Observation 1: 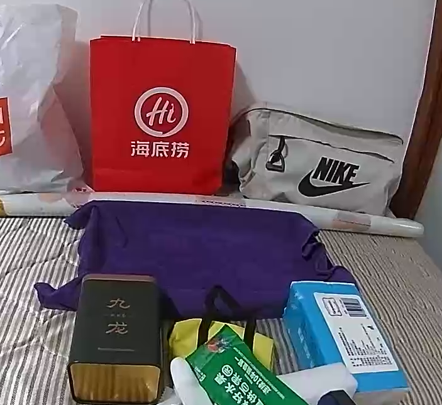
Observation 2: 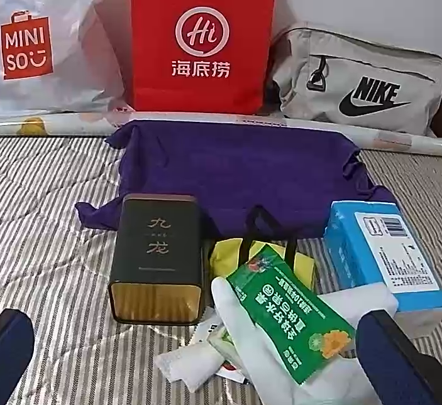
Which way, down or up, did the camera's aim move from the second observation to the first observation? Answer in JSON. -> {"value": "up"}
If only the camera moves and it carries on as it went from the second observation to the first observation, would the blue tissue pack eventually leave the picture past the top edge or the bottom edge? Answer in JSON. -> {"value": "the bottom edge"}
